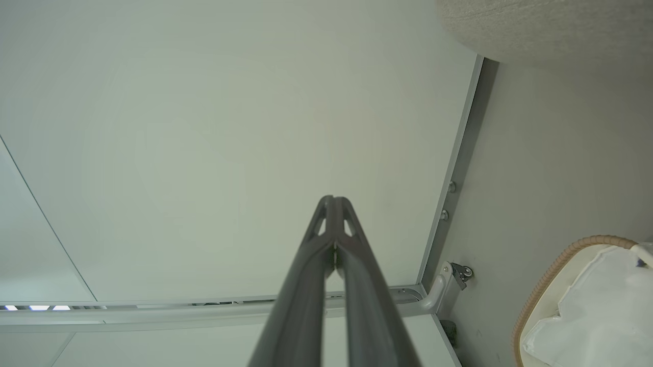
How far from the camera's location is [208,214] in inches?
28.24

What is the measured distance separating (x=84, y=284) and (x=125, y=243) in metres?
0.236

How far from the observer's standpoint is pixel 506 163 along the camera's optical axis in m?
0.607

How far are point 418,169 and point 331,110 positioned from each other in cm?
30.3

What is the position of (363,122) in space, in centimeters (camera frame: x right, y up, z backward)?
(9.8, 15.6, -64.4)

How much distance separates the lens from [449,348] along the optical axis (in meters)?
0.718

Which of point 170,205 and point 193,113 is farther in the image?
point 170,205

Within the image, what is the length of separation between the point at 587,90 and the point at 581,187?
0.171 m

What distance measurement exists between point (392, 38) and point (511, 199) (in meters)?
0.469

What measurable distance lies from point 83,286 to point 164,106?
667 mm

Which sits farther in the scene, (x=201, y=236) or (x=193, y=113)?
(x=201, y=236)

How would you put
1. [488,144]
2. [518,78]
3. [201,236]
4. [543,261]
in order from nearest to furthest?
[543,261] < [518,78] < [488,144] < [201,236]

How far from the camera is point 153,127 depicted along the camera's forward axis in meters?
0.590

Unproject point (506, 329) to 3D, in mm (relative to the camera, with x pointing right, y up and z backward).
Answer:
(452, -368, -608)

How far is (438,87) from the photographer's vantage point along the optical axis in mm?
614

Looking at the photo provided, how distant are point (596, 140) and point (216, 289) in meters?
1.041

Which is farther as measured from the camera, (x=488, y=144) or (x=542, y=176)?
(x=488, y=144)

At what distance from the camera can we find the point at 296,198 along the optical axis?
0.731 metres

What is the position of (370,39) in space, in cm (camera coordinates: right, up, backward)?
(10.1, 32.1, -55.6)

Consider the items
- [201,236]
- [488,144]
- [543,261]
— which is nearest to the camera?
[543,261]

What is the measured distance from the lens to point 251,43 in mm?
542

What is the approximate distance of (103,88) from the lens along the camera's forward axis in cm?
53.8

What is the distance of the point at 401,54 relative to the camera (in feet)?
1.883
